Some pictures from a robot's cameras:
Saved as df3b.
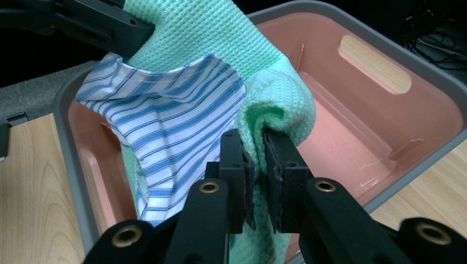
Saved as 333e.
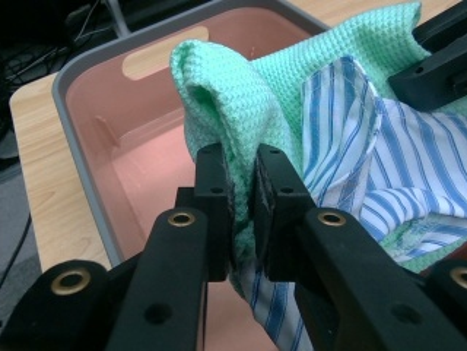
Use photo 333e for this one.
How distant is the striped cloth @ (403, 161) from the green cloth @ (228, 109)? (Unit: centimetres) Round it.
I get 8 centimetres.
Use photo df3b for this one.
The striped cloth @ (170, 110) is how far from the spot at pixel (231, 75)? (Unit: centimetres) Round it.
Somewhere around 4 centimetres.
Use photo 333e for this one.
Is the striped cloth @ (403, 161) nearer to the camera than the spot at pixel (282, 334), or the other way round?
Pretty sure it's the spot at pixel (282, 334).
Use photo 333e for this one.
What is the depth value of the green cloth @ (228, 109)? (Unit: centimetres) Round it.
Maybe 9 centimetres.
